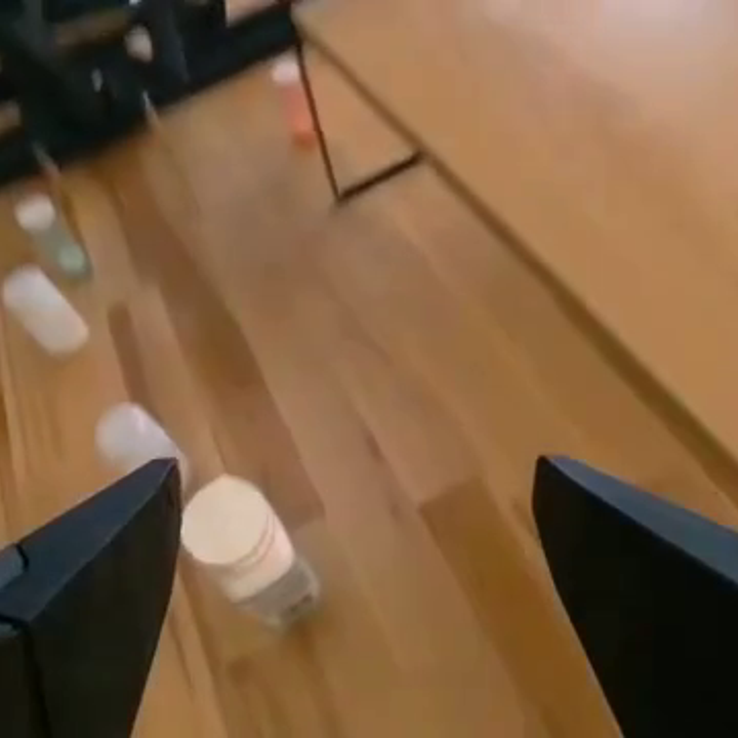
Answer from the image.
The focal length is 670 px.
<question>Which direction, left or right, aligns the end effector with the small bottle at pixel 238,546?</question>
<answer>Left for the small bottle at pixel 238,546.</answer>
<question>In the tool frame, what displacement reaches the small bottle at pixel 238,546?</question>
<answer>It's 3.8 cm to the left, 11.1 cm down and 13.8 cm forward in the gripper's frame.</answer>
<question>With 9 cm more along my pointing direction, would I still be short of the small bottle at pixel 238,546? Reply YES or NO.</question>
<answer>YES</answer>
